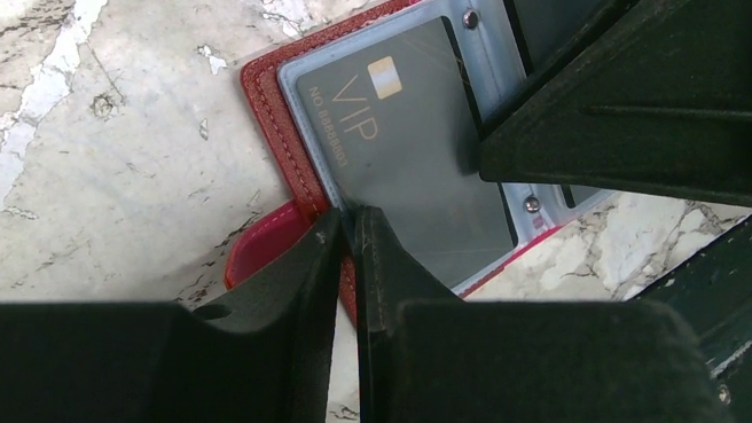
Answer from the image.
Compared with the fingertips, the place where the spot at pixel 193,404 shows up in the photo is lower.
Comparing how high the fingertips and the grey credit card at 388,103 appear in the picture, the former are lower.
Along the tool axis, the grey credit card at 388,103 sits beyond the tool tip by 2.8 centimeters.
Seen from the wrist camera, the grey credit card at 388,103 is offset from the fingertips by 1.2 centimeters to the right.
